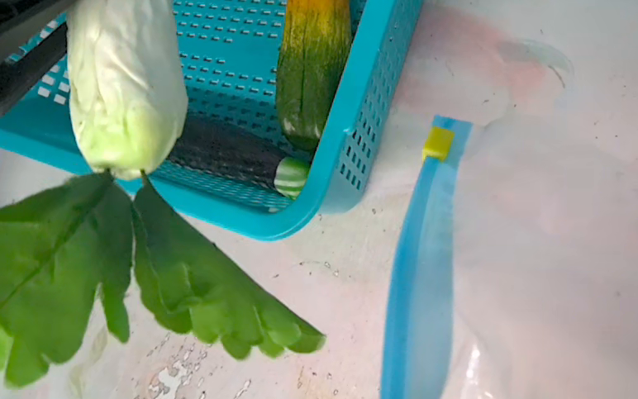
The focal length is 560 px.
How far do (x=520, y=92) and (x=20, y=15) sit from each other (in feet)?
0.91

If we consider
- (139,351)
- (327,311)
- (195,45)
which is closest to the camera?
(327,311)

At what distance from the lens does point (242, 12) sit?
0.49 metres

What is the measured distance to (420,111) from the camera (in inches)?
15.13

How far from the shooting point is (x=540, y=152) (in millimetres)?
336

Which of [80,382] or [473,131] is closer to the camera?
[473,131]

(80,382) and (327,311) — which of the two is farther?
(80,382)

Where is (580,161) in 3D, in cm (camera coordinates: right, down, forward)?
(15.9, -2.1, 32.3)

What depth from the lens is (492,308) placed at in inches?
12.95

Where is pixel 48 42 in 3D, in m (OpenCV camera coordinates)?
(-0.111, -0.061, 0.245)

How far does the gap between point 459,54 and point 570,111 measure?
0.281 feet

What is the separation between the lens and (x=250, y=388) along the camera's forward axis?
0.40 metres

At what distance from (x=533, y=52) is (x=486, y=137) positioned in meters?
0.06

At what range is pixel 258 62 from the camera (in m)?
0.47

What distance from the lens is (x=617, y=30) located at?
330mm

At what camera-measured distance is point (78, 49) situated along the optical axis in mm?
237

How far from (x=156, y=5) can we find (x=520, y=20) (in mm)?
238
